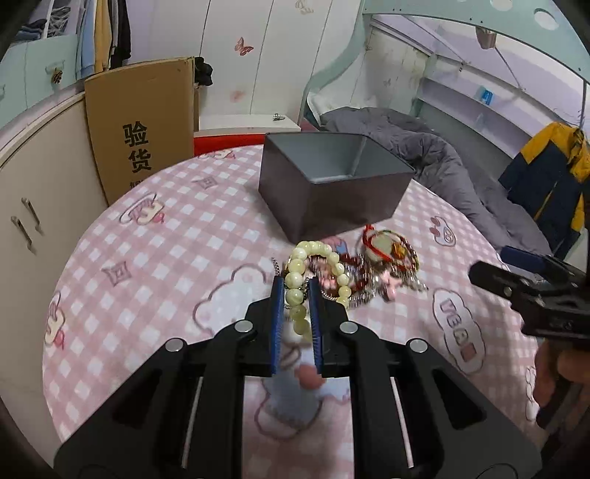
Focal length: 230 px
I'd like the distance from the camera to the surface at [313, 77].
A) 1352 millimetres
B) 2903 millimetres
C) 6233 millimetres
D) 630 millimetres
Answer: A)
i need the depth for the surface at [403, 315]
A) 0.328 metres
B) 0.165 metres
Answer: B)
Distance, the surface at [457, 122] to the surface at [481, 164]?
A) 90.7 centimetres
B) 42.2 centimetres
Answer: B)
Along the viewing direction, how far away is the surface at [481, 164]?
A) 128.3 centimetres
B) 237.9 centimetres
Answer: A)
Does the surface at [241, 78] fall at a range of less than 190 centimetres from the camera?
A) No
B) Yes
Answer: B)
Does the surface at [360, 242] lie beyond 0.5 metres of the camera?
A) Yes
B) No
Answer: B)
